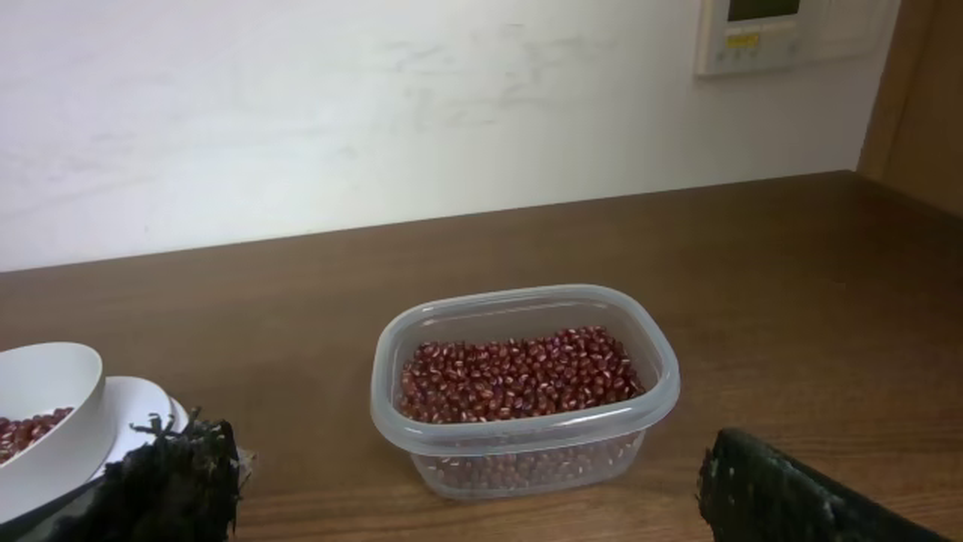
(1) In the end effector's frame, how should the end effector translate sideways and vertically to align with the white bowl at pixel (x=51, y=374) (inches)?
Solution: Left: 10.3 in / down: 4.3 in.
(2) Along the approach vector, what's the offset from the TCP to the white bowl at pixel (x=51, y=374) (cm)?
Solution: About 17.0 cm.
